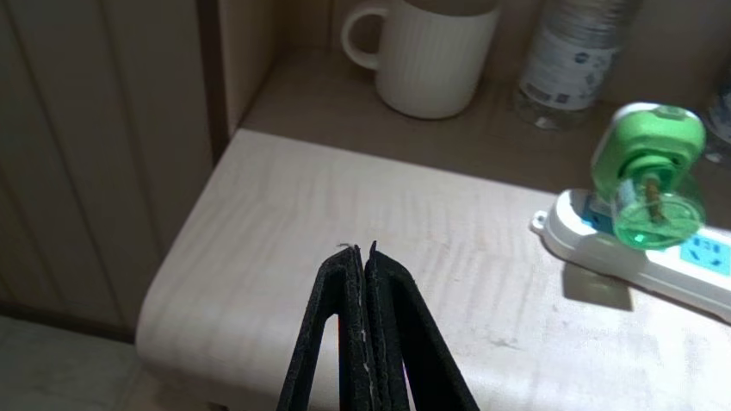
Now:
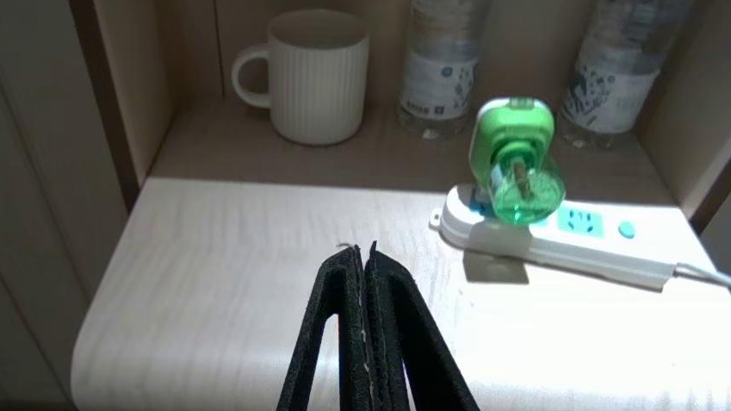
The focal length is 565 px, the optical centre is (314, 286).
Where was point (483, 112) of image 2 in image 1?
[623, 114]
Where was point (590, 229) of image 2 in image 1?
[716, 263]
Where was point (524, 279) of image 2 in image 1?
[628, 305]
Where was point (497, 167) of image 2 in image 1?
[628, 182]
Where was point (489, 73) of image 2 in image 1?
[627, 64]
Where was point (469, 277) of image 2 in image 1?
[566, 293]
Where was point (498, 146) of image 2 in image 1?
[633, 157]
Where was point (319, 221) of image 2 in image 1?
[411, 203]
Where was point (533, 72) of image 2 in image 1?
[678, 69]
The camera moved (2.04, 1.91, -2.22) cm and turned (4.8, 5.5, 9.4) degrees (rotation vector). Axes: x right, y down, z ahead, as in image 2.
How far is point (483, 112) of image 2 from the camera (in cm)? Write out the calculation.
Same point in image 1: (623, 114)
Lens distortion: small
Corrected for the turn = (623, 114) rotated by (-4.8, -5.5, -9.4) degrees = (524, 130)
Shift in x = 524 - 483 = 41 px
Pixels from centre = 524 - 314 = 210 px
Depth = (focal length × move right - pixels from centre × move ahead) / shift = (565 × 2.04 - 210 × (-2.22)) / 41 = (1152.6 - (-466.2)) / 41 = 1618.8 / 41 = 39.5 cm
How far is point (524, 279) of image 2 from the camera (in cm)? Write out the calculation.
Same point in image 1: (628, 305)
Lens distortion: small
Corrected for the turn = (628, 305) rotated by (-4.8, -5.5, -9.4) degrees = (564, 305)
Shift in x = 564 - 524 = 40 px
Pixels from centre = 564 - 314 = 250 px
Depth = (focal length × move right - pixels from centre × move ahead) / shift = (565 × 2.04 - 250 × (-2.22)) / 40 = (1152.6 - (-555)) / 40 = 1707.6 / 40 = 42.7 cm
